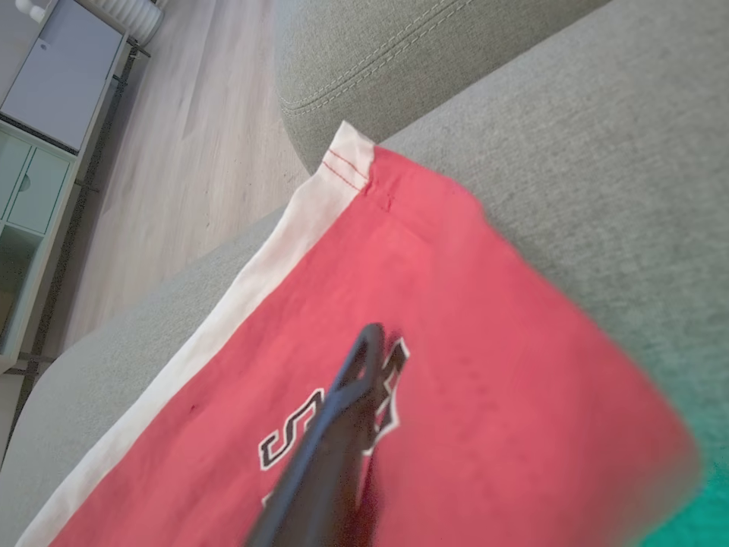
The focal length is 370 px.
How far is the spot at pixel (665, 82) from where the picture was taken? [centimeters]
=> 7.6 centimeters
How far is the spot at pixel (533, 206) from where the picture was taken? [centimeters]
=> 8.5 centimeters
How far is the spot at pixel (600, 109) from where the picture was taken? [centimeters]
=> 8.4 centimeters
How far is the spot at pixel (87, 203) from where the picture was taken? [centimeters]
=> 219.1 centimeters
